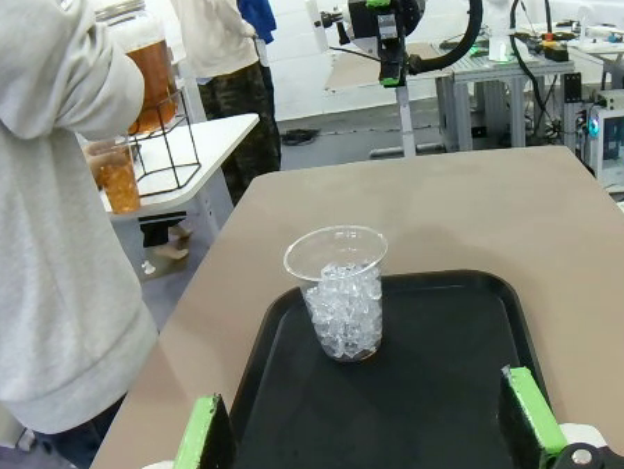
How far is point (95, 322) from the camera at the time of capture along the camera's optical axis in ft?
1.747

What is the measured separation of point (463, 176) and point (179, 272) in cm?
200.3

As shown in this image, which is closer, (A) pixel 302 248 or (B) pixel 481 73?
(A) pixel 302 248

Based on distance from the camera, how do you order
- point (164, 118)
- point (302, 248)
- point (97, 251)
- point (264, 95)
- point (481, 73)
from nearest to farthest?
point (302, 248)
point (97, 251)
point (164, 118)
point (481, 73)
point (264, 95)

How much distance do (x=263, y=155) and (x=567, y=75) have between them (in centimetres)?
149.8

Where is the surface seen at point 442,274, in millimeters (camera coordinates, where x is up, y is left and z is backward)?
(-44, -143, -538)

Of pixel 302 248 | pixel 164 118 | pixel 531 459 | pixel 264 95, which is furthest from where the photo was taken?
pixel 264 95

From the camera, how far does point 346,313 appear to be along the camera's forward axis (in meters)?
0.438

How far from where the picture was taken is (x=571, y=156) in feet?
2.585

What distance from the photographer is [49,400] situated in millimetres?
497

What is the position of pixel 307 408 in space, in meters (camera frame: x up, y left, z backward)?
(-0.152, 0.005, -0.426)

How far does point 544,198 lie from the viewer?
67.7 cm

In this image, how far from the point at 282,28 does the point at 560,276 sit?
3.574 metres

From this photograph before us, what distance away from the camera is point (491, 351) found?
436mm

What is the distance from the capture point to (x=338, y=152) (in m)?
3.517

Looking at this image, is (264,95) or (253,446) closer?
(253,446)

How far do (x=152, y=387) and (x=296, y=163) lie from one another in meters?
3.054

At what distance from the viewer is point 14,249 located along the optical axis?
1.491 feet

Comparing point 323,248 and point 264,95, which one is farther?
point 264,95

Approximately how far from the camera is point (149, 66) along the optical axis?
34.14 inches

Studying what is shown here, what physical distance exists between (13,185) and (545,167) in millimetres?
758

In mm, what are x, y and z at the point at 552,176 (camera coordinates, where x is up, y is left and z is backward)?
(93, -380, -734)

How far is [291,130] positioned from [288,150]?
36.5cm
